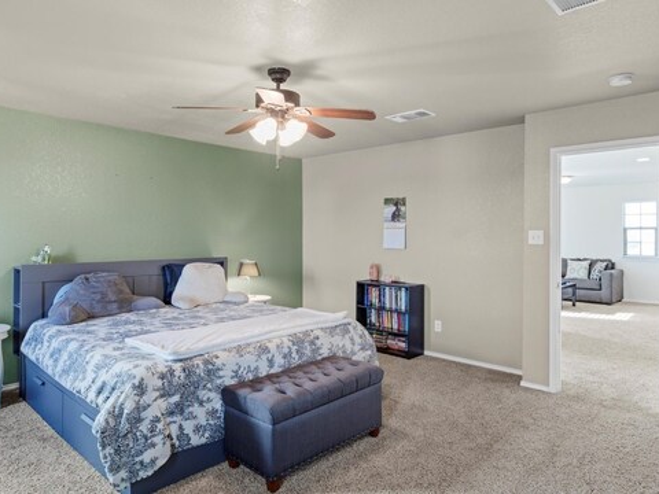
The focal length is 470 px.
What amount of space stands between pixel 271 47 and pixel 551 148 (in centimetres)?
264

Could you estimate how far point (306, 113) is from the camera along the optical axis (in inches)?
119

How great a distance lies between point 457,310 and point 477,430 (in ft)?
6.56

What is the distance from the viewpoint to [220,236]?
568 cm

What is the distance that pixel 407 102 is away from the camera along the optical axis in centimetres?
388

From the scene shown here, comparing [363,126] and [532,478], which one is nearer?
[532,478]

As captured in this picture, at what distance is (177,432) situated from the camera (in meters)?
2.56

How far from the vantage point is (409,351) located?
5.22 meters

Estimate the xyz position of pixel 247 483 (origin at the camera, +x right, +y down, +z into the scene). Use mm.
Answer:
(-447, 1298, 2576)

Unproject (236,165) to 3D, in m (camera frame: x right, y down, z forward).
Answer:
(-1.15, -1.02, 5.85)

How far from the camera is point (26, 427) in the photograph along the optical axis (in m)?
3.34

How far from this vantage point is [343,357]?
11.1ft

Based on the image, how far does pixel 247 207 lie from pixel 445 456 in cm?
399

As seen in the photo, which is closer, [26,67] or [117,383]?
[117,383]

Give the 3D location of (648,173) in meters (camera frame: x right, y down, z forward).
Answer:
(5.70, -1.31, 8.30)

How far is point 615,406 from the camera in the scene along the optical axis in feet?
12.1

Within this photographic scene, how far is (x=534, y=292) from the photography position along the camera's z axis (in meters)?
4.19

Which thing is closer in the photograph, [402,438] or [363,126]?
[402,438]

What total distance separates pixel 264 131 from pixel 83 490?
90.3 inches

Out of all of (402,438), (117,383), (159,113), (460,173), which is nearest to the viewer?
(117,383)

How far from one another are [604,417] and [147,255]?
445 cm

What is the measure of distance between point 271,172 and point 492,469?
4.58m

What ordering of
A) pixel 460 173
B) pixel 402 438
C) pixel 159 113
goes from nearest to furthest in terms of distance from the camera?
pixel 402 438 → pixel 159 113 → pixel 460 173
